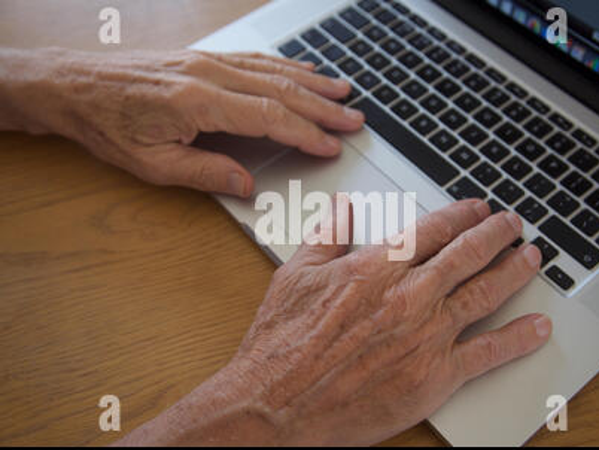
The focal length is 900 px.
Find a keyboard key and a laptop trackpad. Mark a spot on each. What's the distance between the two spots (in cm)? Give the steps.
Keyboard key: pixel (407, 143), depth ≈ 55.4 cm
Laptop trackpad: pixel (334, 182), depth ≈ 54.9 cm
Gap in the image plane ≈ 5.1 cm
Depth gap = 55.4 - 54.9 = 0.5 cm
Distance = √(gap in the image plane² + depth gap²) = √(5.1² + 0.5²) = 5.1 cm
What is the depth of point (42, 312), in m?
0.520
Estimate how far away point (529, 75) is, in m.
0.574
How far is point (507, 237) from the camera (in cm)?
50.3
